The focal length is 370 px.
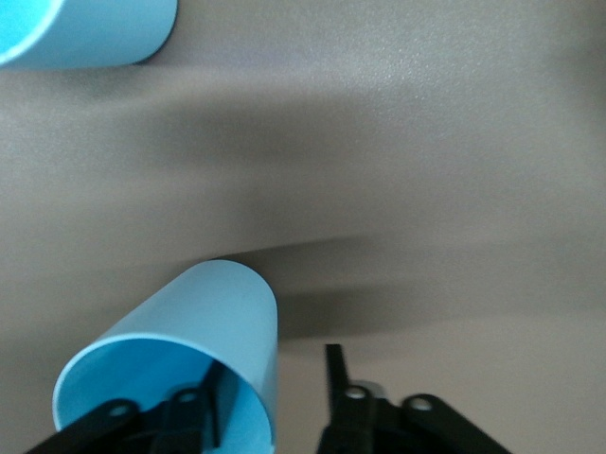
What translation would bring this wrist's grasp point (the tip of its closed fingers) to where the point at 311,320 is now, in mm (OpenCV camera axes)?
(15, -8, 43)

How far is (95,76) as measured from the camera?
17.0cm

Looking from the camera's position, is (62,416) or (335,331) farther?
(335,331)

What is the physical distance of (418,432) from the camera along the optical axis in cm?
9.9

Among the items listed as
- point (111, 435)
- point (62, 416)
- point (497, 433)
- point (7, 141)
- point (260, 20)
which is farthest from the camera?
point (497, 433)

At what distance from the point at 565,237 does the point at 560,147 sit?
0.153ft

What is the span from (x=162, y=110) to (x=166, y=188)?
38mm

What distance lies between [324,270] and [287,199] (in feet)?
0.143

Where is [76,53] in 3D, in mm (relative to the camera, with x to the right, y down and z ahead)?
(-65, -50, 103)

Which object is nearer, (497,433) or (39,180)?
(39,180)

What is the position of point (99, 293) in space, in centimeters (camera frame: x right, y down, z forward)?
(-11.8, 3.7, 20.9)

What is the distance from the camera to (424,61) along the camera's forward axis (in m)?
0.160

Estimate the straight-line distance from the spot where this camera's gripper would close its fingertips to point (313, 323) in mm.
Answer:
47

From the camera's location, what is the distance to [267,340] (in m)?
0.156

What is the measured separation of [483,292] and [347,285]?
0.073 metres

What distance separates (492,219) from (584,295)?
0.224 ft

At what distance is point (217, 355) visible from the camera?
123mm

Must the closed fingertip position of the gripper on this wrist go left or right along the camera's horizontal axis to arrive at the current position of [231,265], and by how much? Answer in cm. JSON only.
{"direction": "left", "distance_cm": 2.8}

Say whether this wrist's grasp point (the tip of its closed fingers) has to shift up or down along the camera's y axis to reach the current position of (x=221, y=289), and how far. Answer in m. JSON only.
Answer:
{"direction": "up", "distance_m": 0.032}

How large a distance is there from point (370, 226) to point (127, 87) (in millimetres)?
135

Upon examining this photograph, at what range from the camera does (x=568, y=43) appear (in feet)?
0.507

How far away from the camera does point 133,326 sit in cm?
12.8

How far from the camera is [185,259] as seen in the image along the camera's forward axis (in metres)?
0.198

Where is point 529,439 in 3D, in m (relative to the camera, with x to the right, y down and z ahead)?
(0.139, 0.131, 0.225)

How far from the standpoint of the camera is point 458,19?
154 mm

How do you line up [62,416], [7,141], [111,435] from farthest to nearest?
[7,141] → [62,416] → [111,435]
